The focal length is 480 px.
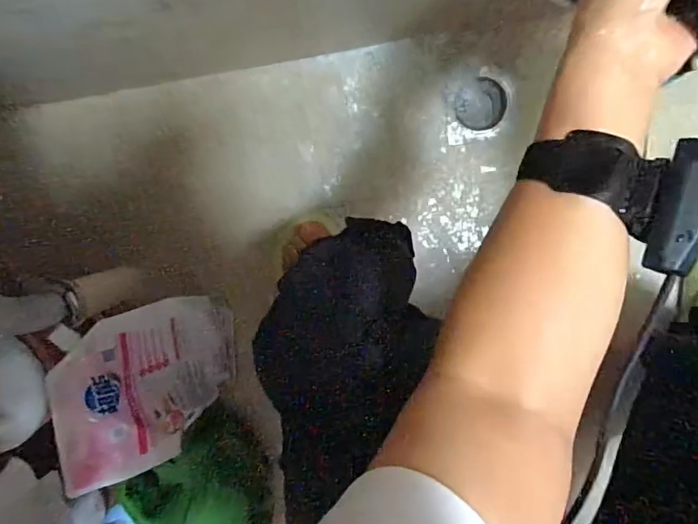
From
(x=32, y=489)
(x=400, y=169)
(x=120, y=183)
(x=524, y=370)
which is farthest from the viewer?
(x=400, y=169)

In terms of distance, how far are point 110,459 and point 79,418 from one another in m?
0.069

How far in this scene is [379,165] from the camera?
68.5cm

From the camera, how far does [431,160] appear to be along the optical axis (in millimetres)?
679

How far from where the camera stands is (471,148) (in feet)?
2.206

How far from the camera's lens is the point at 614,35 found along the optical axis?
262 millimetres

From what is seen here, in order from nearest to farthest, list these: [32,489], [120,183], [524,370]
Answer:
[524,370] < [32,489] < [120,183]

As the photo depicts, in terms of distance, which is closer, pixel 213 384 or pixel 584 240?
pixel 584 240

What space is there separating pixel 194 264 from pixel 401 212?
311 mm

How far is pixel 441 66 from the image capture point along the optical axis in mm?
648

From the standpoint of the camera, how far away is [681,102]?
0.645 meters

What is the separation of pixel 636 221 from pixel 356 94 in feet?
1.561

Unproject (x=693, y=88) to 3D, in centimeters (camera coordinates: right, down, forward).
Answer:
(45.5, -22.9, 63.8)

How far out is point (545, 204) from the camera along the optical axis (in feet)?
0.870

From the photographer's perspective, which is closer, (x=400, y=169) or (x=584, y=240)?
(x=584, y=240)

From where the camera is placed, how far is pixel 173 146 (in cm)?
66.8

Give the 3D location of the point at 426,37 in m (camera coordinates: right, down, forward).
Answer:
(0.102, -0.295, 0.636)

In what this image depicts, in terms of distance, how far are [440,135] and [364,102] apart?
11.5 cm

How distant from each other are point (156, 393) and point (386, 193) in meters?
0.404

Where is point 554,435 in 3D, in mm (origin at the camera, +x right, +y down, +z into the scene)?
(107, 90, 250)

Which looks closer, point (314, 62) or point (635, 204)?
point (635, 204)

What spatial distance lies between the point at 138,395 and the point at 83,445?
75 millimetres

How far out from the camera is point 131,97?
608mm
